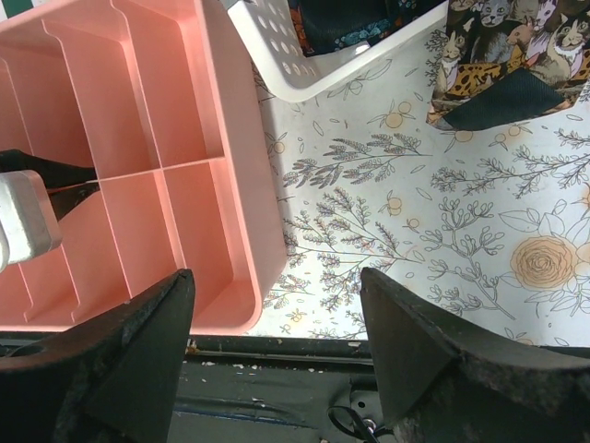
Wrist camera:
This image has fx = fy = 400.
Kindly provide the distance between the surface at x=492, y=293 and the surface at x=239, y=281. In mm, please. Answer in JSON.
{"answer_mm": 204}
Looking at this photo, what's the depth of the surface at x=492, y=293? In mm, please. Answer in JSON.
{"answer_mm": 296}
Checking: how far is the surface at x=588, y=265 from the surface at x=47, y=51? In mm, please. Answer in JSON.
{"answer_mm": 429}
Quick one: depth of the surface at x=200, y=252? In mm, please. Answer in JSON.
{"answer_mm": 315}
I want to know how far the surface at x=185, y=71 is from the surface at x=383, y=49. In mm, please. Answer in JSON.
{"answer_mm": 176}
What's the z-distance of the surface at x=383, y=49 from the camera? In mm, please. Answer in JSON.
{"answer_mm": 200}
